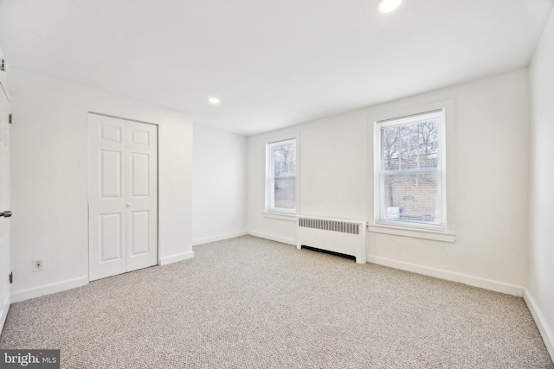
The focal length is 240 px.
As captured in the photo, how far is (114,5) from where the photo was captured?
1639 millimetres

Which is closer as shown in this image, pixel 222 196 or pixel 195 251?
pixel 195 251

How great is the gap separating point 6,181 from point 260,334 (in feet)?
8.56

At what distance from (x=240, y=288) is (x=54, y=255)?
2.08 metres

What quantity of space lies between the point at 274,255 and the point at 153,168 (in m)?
2.33

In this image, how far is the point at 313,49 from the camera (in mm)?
2160

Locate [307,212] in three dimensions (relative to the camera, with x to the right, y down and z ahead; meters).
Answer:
(0.58, 0.52, 4.51)

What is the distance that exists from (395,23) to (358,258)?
296 cm

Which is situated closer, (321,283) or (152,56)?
(152,56)

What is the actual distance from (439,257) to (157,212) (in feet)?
12.7

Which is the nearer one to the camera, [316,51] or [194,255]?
[316,51]

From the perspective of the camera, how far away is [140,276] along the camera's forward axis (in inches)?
120

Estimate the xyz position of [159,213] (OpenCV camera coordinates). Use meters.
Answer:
(-1.74, 0.44, 3.55)

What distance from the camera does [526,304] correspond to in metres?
2.31

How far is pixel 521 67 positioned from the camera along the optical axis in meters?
2.47

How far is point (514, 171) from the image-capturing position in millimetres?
2527

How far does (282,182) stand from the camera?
507cm

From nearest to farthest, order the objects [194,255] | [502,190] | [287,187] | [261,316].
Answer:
[261,316] < [502,190] < [194,255] < [287,187]

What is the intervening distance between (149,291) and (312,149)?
10.8ft

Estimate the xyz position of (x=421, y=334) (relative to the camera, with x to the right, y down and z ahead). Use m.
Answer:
(1.12, 1.17, 1.86)

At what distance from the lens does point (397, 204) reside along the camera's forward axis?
3424 millimetres

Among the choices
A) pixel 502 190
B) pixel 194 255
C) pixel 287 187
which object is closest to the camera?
pixel 502 190

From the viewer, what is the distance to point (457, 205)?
2.86 metres
